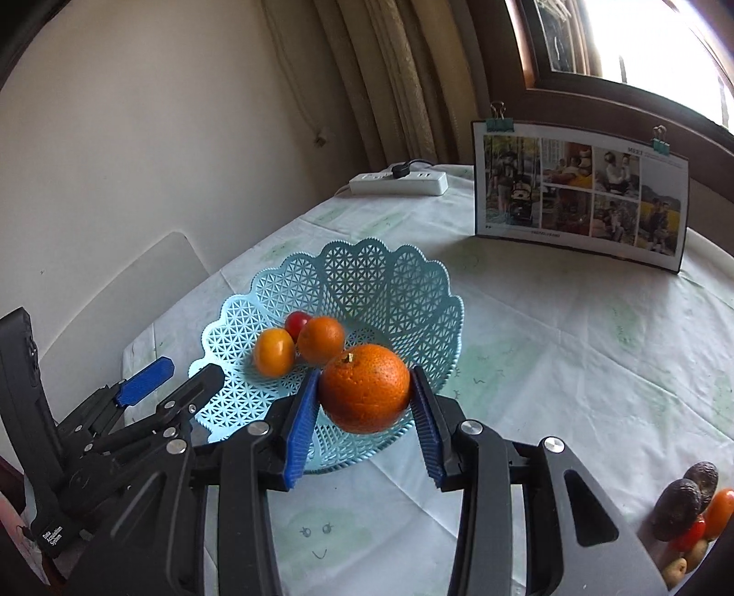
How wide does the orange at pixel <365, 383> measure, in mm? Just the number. 35
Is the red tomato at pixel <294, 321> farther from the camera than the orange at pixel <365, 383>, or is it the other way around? red tomato
